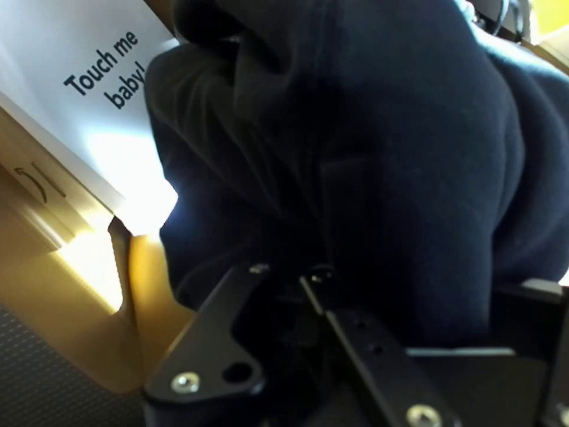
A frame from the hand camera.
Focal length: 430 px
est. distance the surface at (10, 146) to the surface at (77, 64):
10.9 cm
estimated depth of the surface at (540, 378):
7.9 cm
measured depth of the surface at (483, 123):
10.1 cm
